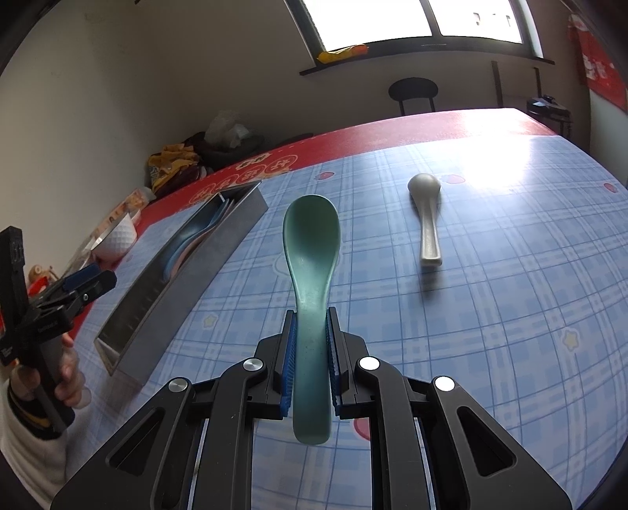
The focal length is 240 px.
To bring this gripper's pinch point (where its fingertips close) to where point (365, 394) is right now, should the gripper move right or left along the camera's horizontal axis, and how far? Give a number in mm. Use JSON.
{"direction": "right", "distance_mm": 17}

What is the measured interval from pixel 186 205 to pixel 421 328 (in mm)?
556

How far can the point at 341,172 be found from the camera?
0.331 metres

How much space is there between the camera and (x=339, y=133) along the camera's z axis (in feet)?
1.622

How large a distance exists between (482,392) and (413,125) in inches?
18.67

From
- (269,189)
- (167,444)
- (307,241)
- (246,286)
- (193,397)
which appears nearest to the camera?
(167,444)

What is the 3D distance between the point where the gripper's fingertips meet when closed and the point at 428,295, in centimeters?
8.3

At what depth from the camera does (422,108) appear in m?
0.940

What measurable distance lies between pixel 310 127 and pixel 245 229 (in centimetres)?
109.4

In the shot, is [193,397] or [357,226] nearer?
[193,397]

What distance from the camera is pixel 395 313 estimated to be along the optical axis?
0.493 feet

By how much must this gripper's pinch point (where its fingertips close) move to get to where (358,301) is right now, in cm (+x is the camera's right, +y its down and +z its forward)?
(3.3, -0.8, 3.9)

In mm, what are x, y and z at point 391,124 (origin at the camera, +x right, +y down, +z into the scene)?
(173, -290, 437)

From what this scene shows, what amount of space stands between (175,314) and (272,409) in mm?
188

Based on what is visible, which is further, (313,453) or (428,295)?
(428,295)

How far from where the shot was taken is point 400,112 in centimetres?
100.4

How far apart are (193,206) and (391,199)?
0.424 m

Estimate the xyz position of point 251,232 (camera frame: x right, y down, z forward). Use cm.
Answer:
(-7.2, -3.6, 29.7)

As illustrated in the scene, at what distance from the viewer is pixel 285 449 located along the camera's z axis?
0.356 feet

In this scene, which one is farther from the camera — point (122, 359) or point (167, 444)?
point (122, 359)

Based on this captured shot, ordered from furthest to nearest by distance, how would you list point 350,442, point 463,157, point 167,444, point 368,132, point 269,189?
point 368,132 → point 269,189 → point 463,157 → point 350,442 → point 167,444

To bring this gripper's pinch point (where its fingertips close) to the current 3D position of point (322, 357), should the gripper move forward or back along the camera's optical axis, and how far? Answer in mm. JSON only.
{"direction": "back", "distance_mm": 27}

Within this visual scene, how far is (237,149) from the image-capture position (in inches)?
40.69

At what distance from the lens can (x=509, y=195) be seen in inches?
7.09

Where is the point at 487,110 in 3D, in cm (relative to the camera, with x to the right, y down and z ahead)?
(42.5, -36.0, 37.5)

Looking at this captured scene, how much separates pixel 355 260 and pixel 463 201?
0.422 ft

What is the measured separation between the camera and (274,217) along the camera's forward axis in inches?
11.90
